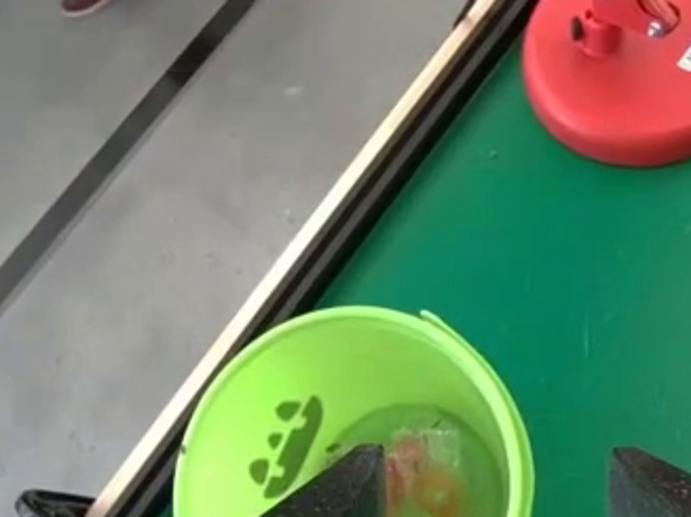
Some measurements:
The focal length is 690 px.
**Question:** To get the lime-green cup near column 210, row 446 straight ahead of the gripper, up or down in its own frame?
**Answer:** Down

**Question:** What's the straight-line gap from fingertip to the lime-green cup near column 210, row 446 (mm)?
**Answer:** Roughly 227 mm

